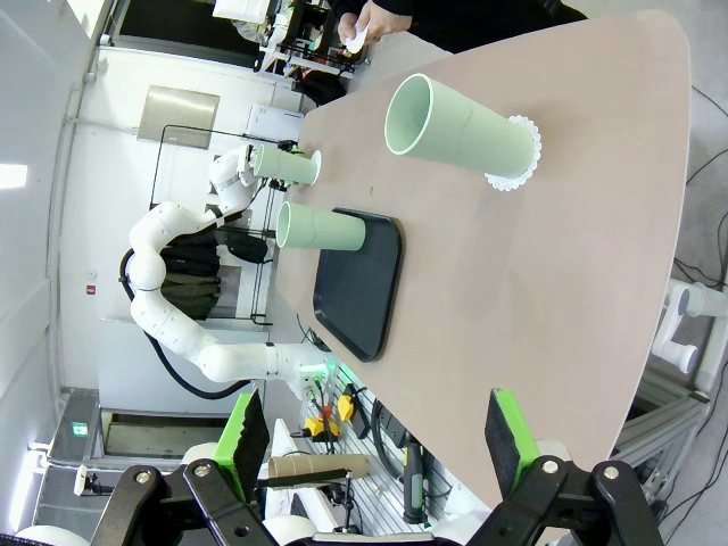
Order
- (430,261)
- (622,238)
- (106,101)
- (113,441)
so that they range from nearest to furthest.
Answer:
(622,238), (430,261), (106,101), (113,441)

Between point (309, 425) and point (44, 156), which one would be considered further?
point (44, 156)

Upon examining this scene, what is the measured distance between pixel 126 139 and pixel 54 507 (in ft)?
12.048

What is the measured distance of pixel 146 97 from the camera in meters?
3.643

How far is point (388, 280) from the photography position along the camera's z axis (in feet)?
2.245

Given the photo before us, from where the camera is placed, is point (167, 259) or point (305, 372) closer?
point (305, 372)

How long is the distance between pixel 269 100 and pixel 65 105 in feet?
7.367

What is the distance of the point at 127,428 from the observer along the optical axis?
4.981 meters

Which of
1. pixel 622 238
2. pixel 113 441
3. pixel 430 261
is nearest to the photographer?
pixel 622 238

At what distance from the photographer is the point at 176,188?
13.212ft

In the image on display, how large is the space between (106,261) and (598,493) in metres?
4.806

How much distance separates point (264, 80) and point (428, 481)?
4.477m

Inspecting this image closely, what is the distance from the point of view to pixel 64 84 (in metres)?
2.794

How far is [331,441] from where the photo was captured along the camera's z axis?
1.145 metres

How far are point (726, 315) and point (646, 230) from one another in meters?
0.821

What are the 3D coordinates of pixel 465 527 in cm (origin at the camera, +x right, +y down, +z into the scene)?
(16.6, 41.6, 61.1)

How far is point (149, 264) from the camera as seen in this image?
104.5 centimetres

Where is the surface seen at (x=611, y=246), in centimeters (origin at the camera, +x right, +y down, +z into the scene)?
(23.2, -3.6, 34.8)

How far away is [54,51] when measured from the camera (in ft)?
7.559

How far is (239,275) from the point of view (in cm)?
453.0

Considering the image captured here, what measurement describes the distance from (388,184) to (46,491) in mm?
3980

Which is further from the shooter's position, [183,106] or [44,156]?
[183,106]

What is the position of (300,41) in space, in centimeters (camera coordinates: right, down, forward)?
(-53.8, -191.6, 284.5)
